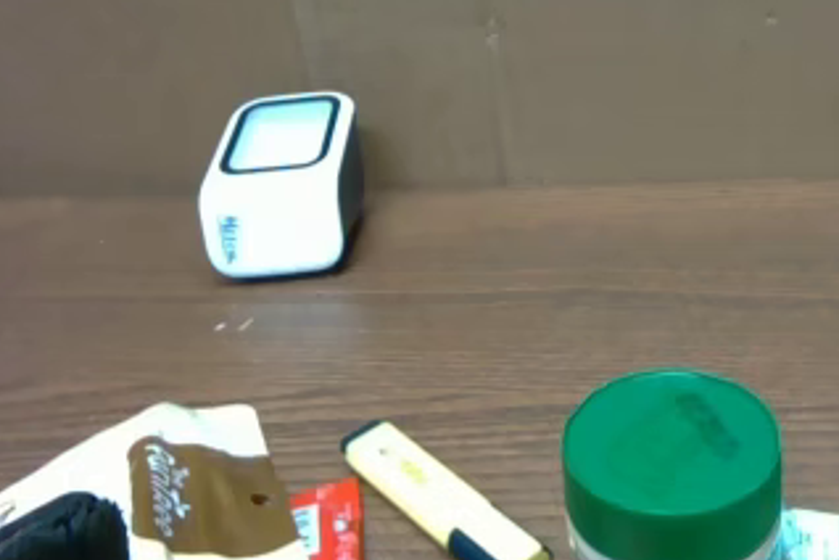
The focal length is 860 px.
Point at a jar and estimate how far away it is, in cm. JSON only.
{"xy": [668, 442], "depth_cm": 25.1}
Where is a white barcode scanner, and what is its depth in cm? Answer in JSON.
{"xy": [280, 186], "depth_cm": 53.2}
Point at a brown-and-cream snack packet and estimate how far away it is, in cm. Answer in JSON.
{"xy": [183, 468], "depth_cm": 35.1}
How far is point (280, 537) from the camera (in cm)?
33.6
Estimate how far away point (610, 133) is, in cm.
62.5
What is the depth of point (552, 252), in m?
0.549
